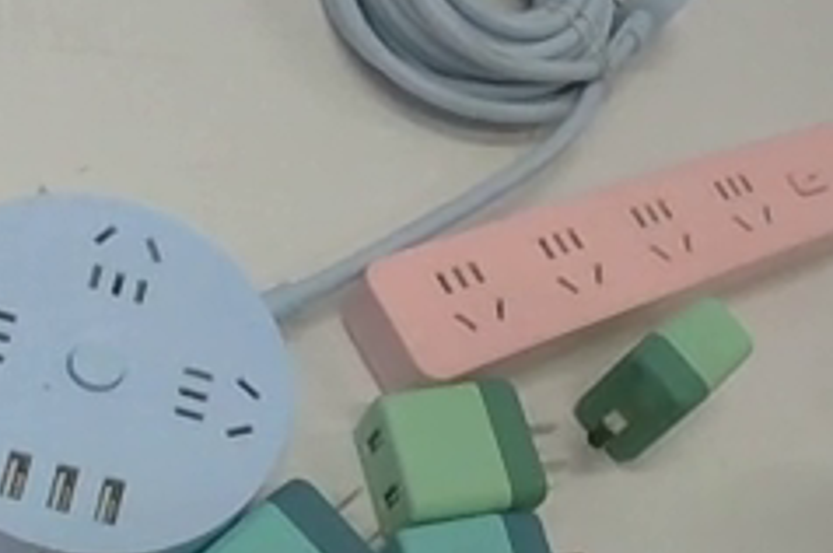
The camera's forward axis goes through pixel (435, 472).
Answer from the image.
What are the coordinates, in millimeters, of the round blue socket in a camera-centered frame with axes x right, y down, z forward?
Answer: [-92, -22, 355]
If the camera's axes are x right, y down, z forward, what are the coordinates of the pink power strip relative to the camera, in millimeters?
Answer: [64, -70, 453]
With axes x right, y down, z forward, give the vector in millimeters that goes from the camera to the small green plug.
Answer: [70, -26, 420]
